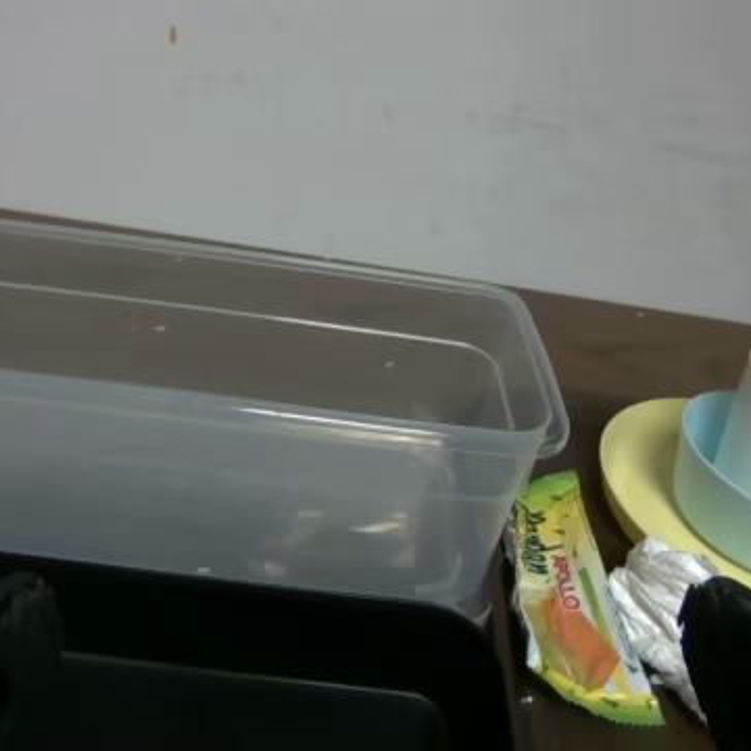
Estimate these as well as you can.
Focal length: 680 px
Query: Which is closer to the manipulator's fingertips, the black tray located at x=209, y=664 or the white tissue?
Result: the black tray
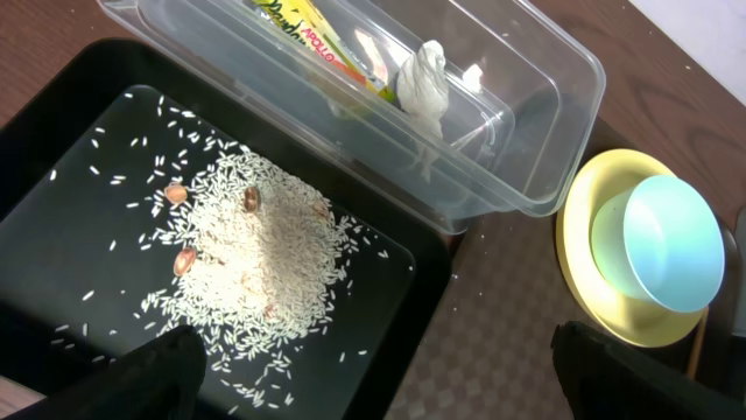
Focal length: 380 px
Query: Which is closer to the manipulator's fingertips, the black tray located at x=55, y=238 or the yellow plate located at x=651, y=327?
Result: the black tray
